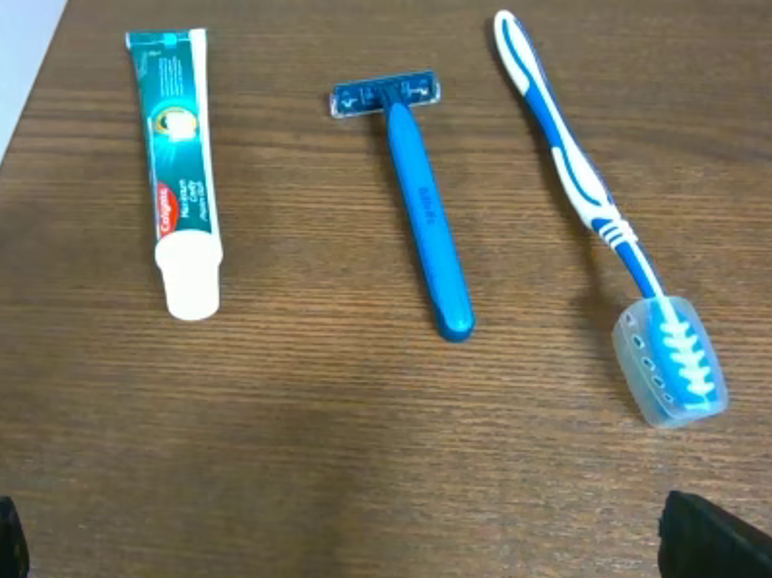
My fingers vs the white-and-blue toothbrush: how far apart, left to right (inches)? Answer: 3.7 inches to the right.
Relative to the TCP, is the toothpaste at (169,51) off to the right? Write 1 for yes and 0 for no. Answer: 0
The toothpaste is how far from the camera (inches)? Answer: 10.3 inches.
Determine the axial distance between the fingertips and the white-and-blue toothbrush. Report lengths in inches. Answer: 3.2 inches.
